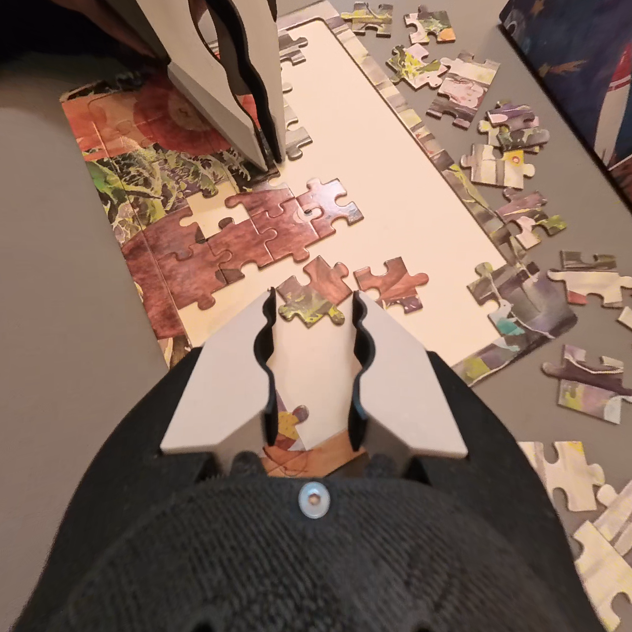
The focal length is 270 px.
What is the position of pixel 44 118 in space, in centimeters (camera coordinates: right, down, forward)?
(-19.1, -13.8, 18.7)

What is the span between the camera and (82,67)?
198 millimetres

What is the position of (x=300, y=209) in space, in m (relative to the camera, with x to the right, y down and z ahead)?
(-0.010, -0.068, 0.171)

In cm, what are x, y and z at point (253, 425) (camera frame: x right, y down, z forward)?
(-1.6, 2.8, 6.8)

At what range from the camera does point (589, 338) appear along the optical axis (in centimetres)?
15.1

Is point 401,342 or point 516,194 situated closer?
point 401,342

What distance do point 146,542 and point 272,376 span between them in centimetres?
4.4

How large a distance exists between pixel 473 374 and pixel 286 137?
192 mm

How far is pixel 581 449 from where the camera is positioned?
0.448ft

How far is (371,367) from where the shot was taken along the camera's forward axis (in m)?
0.085

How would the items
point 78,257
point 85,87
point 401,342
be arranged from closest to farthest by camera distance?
point 401,342 → point 78,257 → point 85,87

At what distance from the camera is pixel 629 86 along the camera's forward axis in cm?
15.9

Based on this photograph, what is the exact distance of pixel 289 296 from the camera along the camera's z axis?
15.7cm

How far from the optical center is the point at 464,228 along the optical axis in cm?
16.8

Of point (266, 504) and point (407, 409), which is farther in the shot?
point (407, 409)

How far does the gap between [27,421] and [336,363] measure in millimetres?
165

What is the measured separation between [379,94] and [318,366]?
0.655 ft

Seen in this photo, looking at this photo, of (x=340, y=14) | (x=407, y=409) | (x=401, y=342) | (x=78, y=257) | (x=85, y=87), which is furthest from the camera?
(x=340, y=14)

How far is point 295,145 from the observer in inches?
7.19

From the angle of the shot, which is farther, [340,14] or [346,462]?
[340,14]

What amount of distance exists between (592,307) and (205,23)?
34.2 cm

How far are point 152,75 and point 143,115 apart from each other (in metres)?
0.037

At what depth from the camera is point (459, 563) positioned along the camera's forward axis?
0.139ft
